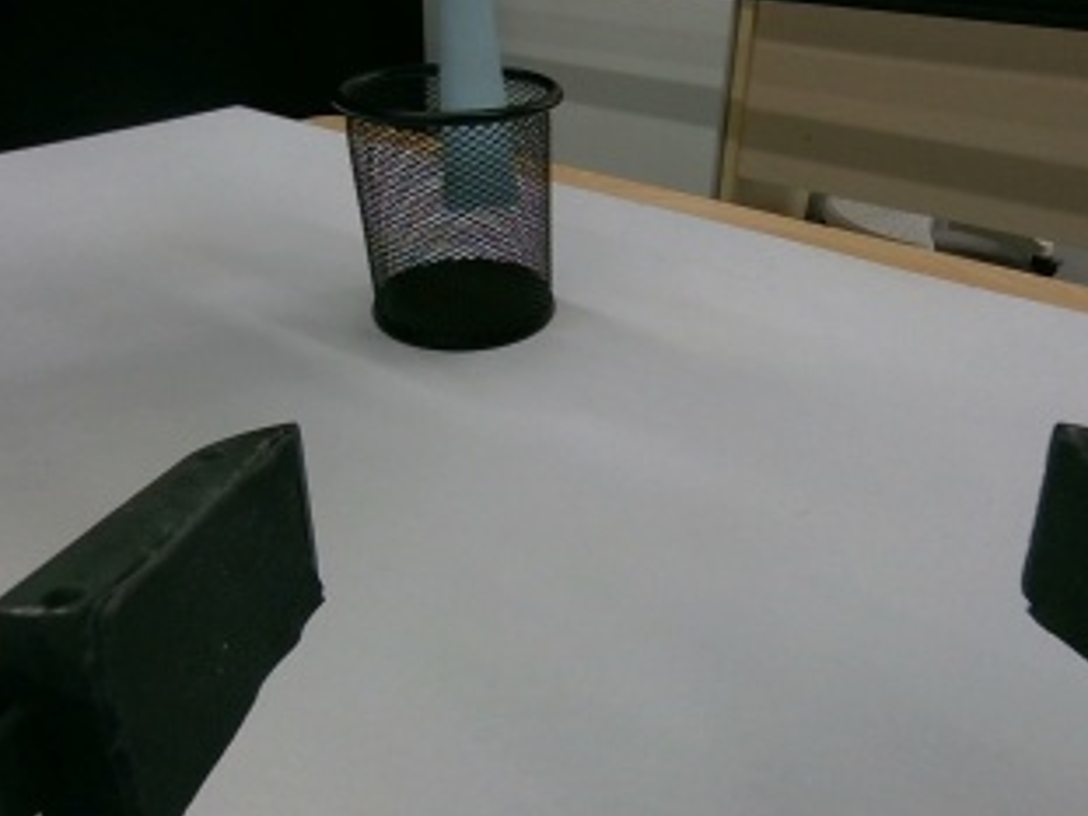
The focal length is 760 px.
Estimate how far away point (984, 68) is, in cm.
122.0
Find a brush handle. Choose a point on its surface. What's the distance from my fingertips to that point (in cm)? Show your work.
Where the fingertips would meet: pixel (660, 446), depth ≈ 11.2 cm
Brush handle: pixel (467, 50), depth ≈ 29.9 cm
Forward = object depth - fingertip depth = 29.9 - 11.2 = 18.7 cm
Right of the fingertips ≈ -6.1 cm
Down from the fingertips ≈ -14.5 cm
Straight-line distance = sqrt(forward^2 + right^2 + down^2) = sqrt(18.7^2 + (-6.1)^2 + (-14.5)^2) = 24.4 cm
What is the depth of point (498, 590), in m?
0.212
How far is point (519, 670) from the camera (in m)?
0.190
